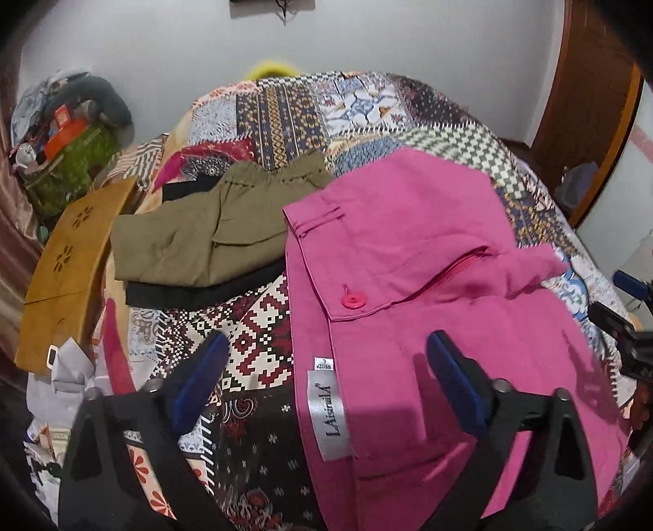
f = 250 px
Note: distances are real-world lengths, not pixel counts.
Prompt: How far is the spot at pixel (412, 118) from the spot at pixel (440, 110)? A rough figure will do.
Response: Just about 84 mm.

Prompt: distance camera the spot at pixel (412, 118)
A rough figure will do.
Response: Approximately 460 mm.

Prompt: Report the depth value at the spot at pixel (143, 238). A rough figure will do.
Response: 280 mm from the camera.

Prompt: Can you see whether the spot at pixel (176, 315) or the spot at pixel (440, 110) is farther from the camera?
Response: It would be the spot at pixel (440, 110).

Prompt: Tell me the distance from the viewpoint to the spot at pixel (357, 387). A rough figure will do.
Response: The camera is 125 mm from the spot at pixel (357, 387).

